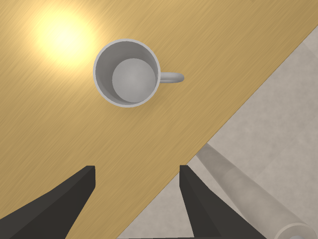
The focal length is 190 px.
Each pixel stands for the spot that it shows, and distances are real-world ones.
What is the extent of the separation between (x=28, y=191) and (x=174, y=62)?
1.150 feet

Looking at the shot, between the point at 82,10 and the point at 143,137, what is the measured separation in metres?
0.236

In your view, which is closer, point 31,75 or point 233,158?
point 31,75

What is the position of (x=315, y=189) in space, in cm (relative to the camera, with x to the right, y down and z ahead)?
(110.6, 49.8, 135.6)

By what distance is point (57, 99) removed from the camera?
333 millimetres

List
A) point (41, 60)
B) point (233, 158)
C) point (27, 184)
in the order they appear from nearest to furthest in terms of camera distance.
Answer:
point (41, 60)
point (27, 184)
point (233, 158)

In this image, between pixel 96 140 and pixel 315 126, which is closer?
pixel 96 140

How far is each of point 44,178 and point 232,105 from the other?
367mm

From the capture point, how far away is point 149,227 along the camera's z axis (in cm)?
132.9

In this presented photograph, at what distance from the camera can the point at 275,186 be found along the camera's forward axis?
133.8 cm

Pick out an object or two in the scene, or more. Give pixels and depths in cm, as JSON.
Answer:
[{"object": "mug", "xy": [129, 73], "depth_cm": 32.9}]

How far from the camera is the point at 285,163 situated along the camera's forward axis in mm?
1321

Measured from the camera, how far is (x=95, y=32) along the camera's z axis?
322mm

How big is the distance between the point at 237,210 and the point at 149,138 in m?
1.295

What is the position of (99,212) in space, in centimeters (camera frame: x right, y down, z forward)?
(-11.2, 17.5, 36.1)

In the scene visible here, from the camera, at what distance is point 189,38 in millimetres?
331

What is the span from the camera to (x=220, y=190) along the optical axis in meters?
1.322

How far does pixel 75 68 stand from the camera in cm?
32.8
